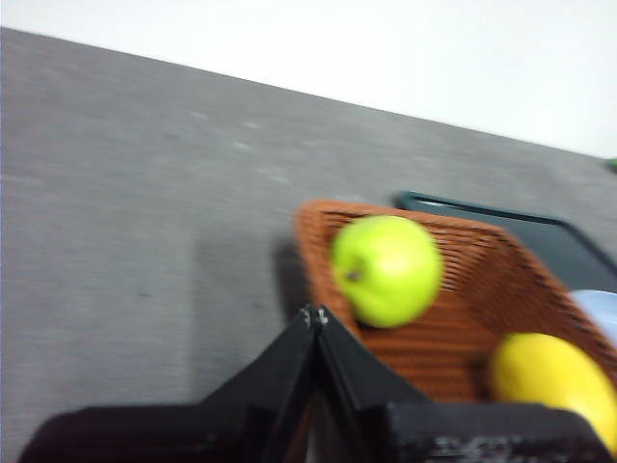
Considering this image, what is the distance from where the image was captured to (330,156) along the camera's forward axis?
564mm

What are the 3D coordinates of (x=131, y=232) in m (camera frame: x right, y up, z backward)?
(-0.138, -0.001, -0.330)

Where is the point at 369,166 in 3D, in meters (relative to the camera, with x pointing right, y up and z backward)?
(0.071, 0.086, -0.575)

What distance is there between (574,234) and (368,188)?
0.944 feet

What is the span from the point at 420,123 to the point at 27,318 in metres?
0.719

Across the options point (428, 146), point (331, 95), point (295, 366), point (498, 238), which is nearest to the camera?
point (295, 366)

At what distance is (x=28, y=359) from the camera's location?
225 mm

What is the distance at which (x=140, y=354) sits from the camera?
0.247 metres

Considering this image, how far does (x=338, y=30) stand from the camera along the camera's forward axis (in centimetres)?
71.5

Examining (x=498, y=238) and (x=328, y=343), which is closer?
(x=328, y=343)

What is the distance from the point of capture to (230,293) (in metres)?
0.307

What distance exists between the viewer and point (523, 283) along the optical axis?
0.337 metres

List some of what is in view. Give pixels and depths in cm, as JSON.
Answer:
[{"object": "desk", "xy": [146, 222], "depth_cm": 34.5}]

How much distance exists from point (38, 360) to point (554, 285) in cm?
33.2

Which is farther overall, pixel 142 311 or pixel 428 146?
pixel 428 146

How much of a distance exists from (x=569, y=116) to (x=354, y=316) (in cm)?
87.3

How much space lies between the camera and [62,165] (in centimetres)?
37.6

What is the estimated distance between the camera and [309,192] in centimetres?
46.7
